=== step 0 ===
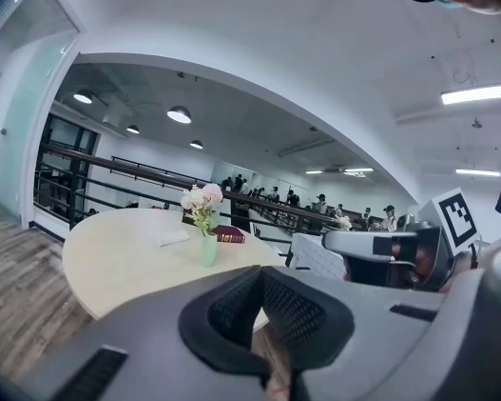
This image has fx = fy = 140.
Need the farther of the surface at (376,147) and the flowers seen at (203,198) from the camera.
The surface at (376,147).

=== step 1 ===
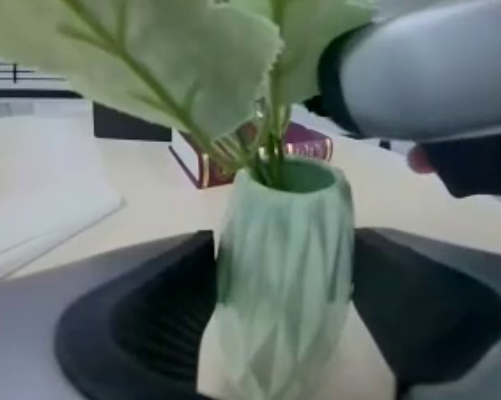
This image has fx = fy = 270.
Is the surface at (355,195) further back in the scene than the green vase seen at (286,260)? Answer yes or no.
Yes.

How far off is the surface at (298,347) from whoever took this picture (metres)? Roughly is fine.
~0.1 m.

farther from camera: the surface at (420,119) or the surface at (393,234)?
The surface at (393,234).

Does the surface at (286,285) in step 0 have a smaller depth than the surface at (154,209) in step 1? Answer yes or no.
Yes.

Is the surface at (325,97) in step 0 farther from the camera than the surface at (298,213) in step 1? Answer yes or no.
Yes.

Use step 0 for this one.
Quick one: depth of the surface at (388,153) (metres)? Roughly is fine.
~2.1 m.

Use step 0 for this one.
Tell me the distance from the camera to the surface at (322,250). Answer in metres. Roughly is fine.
~1.1 m.

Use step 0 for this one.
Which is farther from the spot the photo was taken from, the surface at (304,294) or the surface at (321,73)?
The surface at (321,73).

